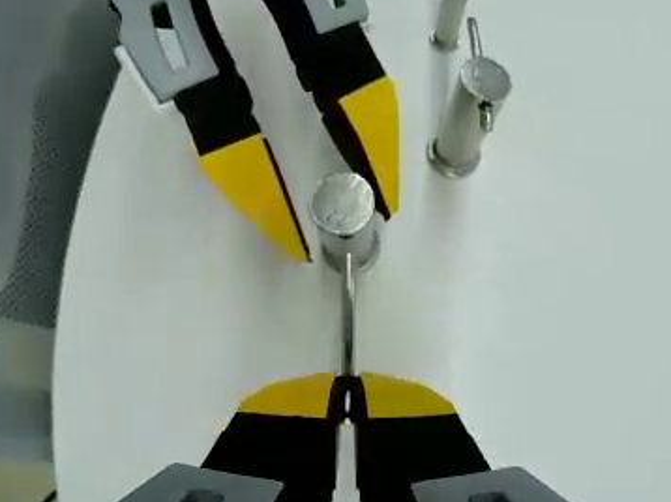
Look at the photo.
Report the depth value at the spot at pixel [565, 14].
19.6 centimeters

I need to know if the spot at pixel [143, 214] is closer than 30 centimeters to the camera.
Yes

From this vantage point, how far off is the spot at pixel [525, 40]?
19.3 centimeters

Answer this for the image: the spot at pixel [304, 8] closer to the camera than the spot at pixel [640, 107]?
Yes

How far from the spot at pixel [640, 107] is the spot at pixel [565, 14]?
8.0 centimeters

